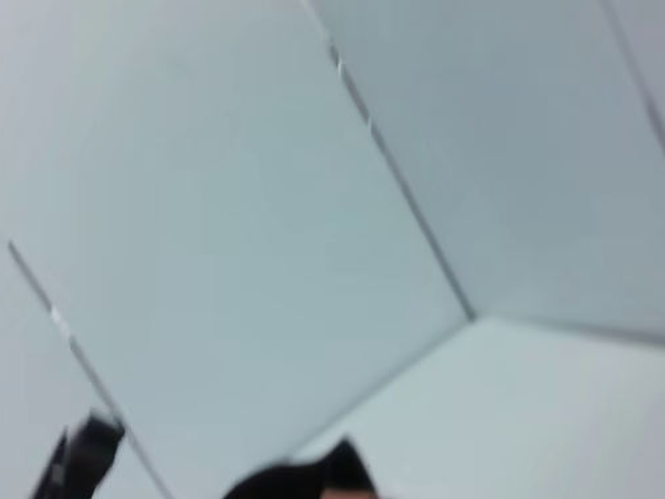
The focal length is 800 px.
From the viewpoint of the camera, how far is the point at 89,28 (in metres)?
0.824

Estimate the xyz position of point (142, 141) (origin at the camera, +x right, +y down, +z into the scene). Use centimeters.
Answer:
(-19.9, -11.4, 84.4)

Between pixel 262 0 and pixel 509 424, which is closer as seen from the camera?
pixel 509 424

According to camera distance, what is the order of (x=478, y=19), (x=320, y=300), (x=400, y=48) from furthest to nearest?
(x=320, y=300) → (x=400, y=48) → (x=478, y=19)

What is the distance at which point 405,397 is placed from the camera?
0.876 m

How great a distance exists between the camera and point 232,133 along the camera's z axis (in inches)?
34.58

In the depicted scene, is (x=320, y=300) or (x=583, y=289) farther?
(x=320, y=300)

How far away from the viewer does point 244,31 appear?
88.2 cm

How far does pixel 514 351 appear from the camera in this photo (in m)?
0.837

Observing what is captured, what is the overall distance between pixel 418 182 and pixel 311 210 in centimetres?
12.8

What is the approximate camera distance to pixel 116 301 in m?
0.837

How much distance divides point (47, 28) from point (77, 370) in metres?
0.347

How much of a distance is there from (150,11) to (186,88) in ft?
0.283

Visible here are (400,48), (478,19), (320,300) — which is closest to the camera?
(478,19)

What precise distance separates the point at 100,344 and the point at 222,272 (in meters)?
0.146

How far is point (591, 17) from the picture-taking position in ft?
1.900

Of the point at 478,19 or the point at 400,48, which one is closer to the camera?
the point at 478,19

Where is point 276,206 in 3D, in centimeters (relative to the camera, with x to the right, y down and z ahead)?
(-6.2, -4.8, 89.8)

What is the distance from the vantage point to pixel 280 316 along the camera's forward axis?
2.955 feet

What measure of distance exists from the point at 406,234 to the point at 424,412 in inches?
8.99

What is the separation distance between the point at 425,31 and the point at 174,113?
0.281m

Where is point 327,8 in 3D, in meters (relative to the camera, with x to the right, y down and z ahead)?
(-0.006, -0.267, 0.888)

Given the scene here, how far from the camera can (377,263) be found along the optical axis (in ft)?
3.091
